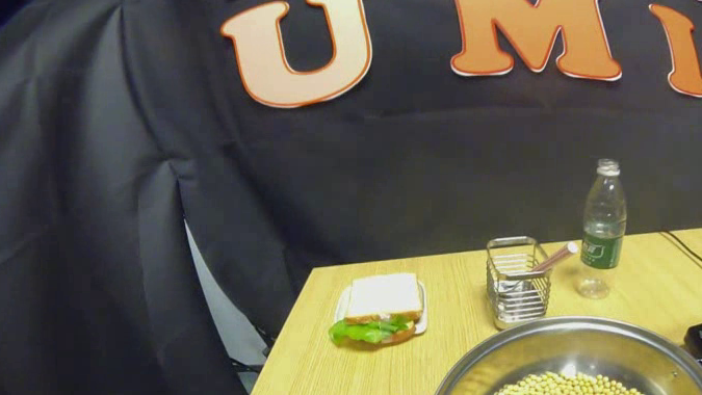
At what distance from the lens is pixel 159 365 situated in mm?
534

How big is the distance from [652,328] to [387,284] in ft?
1.322

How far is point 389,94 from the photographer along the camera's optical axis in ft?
2.062

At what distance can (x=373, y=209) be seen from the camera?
72.8 centimetres

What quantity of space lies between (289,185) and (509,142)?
47.5cm

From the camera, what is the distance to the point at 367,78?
62.3 cm

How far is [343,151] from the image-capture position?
691mm

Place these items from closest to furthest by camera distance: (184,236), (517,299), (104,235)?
1. (517,299)
2. (104,235)
3. (184,236)

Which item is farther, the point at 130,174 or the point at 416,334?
the point at 130,174

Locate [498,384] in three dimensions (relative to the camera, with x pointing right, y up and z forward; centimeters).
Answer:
(15.5, -21.6, 27.1)

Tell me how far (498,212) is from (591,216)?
290 mm

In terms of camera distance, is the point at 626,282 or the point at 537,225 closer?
the point at 626,282

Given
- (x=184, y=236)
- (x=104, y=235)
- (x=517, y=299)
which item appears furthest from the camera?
(x=184, y=236)

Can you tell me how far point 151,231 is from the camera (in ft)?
2.024

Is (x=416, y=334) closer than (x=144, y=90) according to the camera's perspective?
Yes

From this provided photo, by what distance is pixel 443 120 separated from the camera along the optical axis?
2.058 feet

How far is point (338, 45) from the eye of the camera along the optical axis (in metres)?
0.601

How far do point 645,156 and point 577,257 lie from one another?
34.8 centimetres

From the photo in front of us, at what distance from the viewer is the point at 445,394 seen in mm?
234

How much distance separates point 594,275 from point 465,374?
28.5 cm

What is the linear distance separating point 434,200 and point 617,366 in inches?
20.16

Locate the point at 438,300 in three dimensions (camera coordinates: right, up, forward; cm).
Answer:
(13.7, -18.1, 48.3)

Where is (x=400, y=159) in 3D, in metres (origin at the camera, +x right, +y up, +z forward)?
(0.099, 0.090, 0.675)
